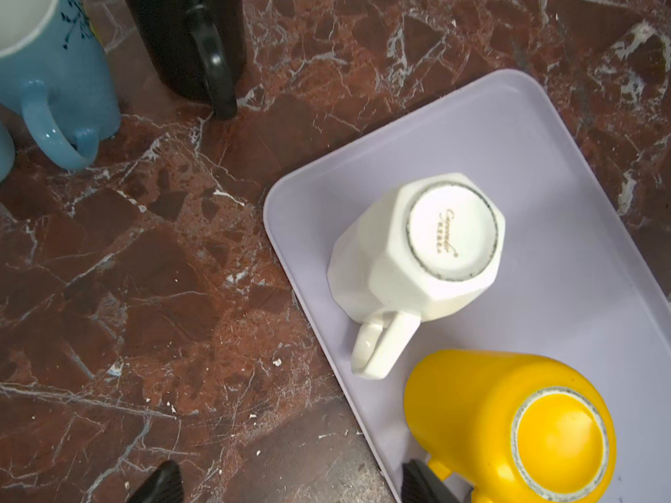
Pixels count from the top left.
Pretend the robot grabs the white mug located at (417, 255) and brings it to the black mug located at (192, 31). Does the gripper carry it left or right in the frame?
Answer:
left
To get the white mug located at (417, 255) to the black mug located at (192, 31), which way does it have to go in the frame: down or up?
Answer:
up
